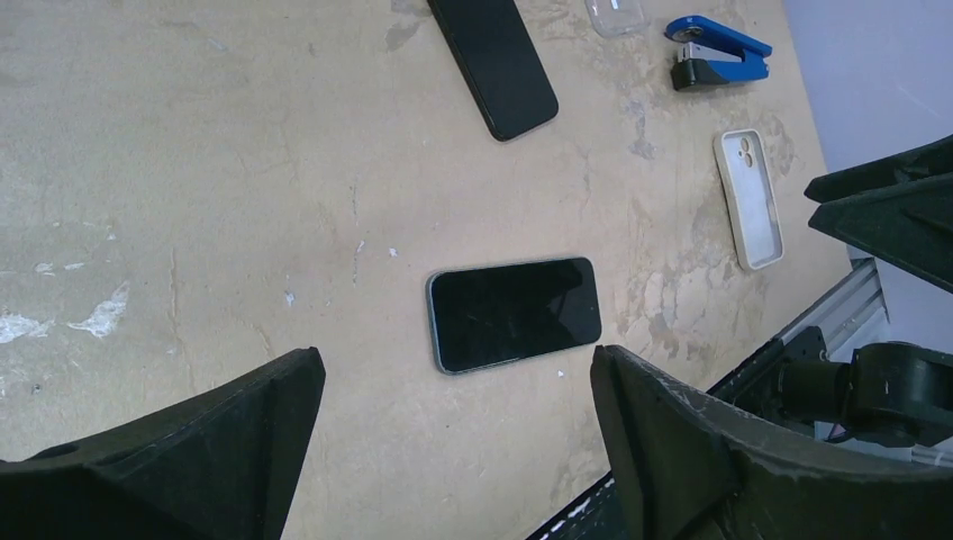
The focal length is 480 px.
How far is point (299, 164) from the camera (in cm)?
29.1
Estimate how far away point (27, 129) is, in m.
0.228
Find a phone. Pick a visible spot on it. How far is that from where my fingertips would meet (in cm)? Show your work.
Where the fingertips would meet: pixel (458, 356), depth ≈ 14.8 cm
Phone: pixel (514, 312), depth ≈ 35.7 cm
Ahead = object depth - fingertip depth = 35.7 - 14.8 = 20.9 cm
Right of the fingertips ≈ 3.0 cm
Down from the fingertips ≈ 0.3 cm
Distance = sqrt(ahead^2 + right^2 + down^2) = sqrt(20.9^2 + 3.0^2 + 0.3^2) = 21.1 cm
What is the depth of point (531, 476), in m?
0.361
